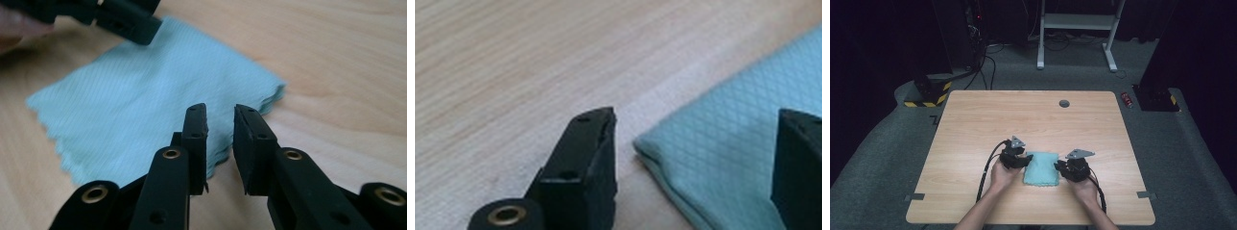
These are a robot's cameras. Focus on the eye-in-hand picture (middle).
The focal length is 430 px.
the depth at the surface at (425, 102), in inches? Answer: 5.1 inches
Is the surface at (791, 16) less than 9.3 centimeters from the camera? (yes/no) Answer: No
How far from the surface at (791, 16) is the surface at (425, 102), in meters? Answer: 0.121 meters
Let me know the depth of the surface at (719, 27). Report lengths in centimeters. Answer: 14.4 centimeters
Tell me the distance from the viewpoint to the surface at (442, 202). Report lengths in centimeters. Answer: 11.5 centimeters
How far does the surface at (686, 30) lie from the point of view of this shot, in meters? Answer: 0.143 meters
